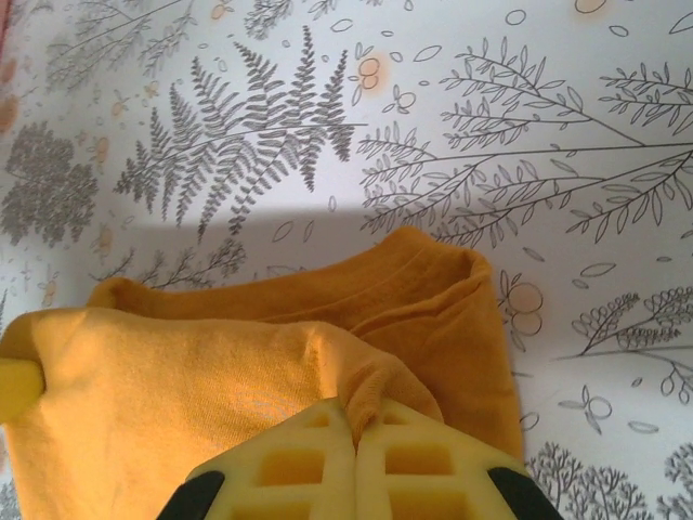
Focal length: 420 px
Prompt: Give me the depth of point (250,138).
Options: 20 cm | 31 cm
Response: 20 cm

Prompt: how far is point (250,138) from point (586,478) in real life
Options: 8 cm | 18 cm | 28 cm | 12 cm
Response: 18 cm

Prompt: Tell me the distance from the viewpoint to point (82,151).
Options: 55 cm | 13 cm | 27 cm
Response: 27 cm

